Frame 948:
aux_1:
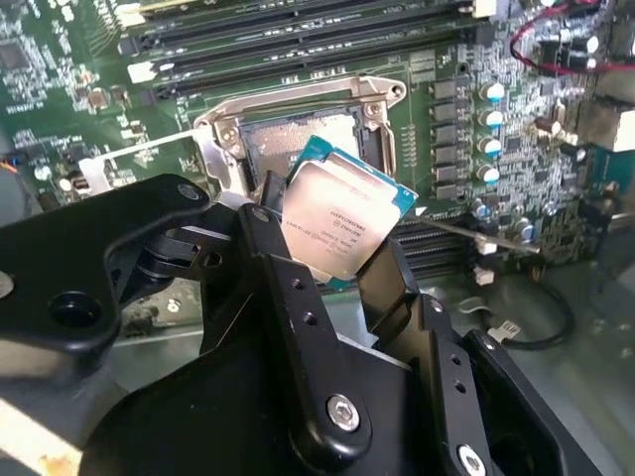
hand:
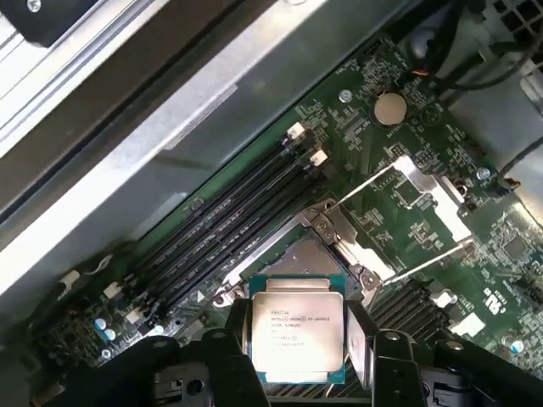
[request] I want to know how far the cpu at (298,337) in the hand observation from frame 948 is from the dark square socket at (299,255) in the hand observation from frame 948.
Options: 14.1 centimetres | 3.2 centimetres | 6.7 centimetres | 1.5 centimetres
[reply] 6.7 centimetres
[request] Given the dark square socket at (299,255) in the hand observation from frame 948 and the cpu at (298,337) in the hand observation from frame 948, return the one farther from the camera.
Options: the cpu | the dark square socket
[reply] the dark square socket
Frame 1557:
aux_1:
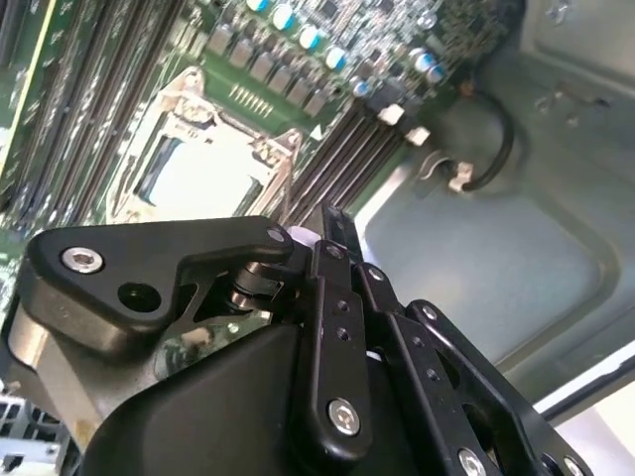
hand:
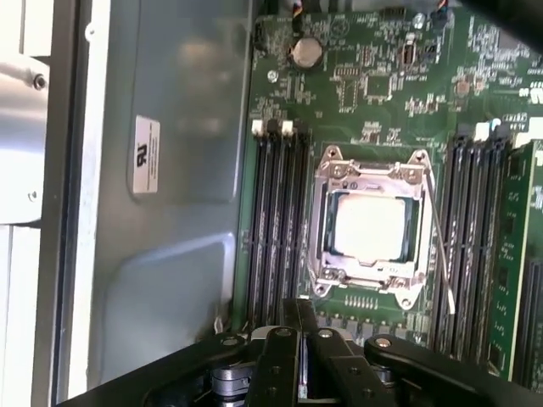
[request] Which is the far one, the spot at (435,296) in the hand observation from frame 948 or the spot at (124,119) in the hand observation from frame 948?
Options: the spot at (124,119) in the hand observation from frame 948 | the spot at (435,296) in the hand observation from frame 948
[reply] the spot at (435,296) in the hand observation from frame 948
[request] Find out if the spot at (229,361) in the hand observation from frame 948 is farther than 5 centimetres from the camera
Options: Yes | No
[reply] Yes
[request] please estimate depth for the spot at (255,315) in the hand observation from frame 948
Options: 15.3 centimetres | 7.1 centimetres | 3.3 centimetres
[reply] 15.3 centimetres
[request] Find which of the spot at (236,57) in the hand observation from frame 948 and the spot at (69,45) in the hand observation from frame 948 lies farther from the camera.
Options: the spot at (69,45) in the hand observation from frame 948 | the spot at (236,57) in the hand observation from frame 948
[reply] the spot at (69,45) in the hand observation from frame 948
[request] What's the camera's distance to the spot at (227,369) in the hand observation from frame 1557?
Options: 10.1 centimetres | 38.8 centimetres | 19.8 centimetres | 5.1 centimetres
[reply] 10.1 centimetres
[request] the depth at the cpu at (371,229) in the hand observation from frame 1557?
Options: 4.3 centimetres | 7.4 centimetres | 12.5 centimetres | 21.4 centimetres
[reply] 21.4 centimetres
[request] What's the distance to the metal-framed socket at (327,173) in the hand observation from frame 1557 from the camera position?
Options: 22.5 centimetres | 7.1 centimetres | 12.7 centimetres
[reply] 22.5 centimetres
